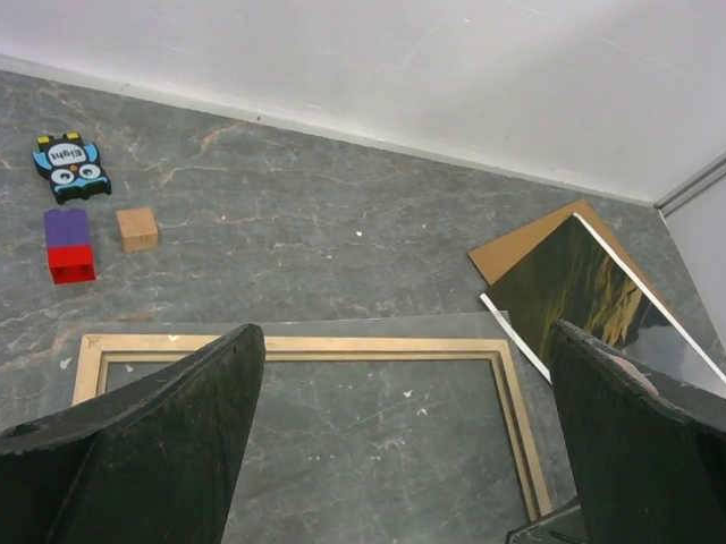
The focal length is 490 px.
How far in front of the end effector tip, along its axis, is the purple-and-red block at (67, 221)? Answer: 9.1 in
Along the gripper's pointing direction, how far is the fingertip plane from the small wood cube at (136, 220)? Answer: 10.0 in
Which direction and how far sideways to align the fingertips with the purple-and-red block at (67, 221)? Answer: 11.8 in to the left
My fingers vs the small wood cube at (136, 220): how far apart, left to right? Answer: 10.1 in to the left
